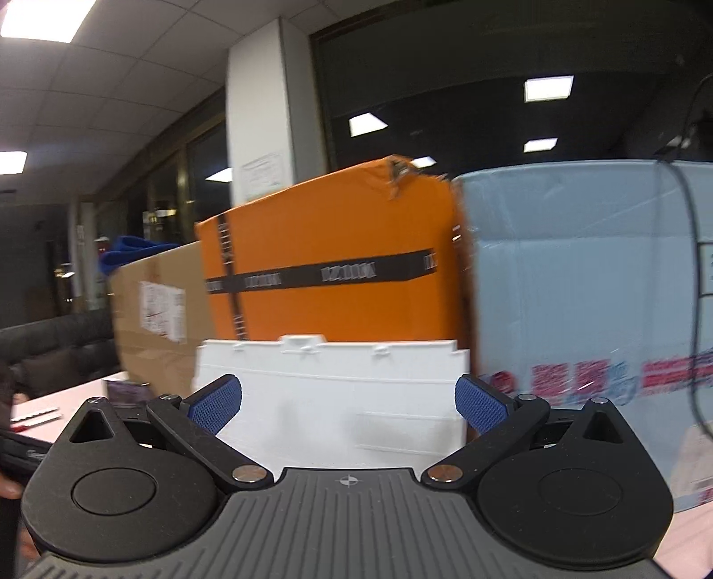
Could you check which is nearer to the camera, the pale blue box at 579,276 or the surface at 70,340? Pretty sure it's the pale blue box at 579,276.
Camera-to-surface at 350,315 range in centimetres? 20 centimetres, roughly.
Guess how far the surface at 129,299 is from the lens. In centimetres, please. Somewhere near 49 centimetres.
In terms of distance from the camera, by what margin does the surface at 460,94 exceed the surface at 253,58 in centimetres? That's about 103 centimetres.
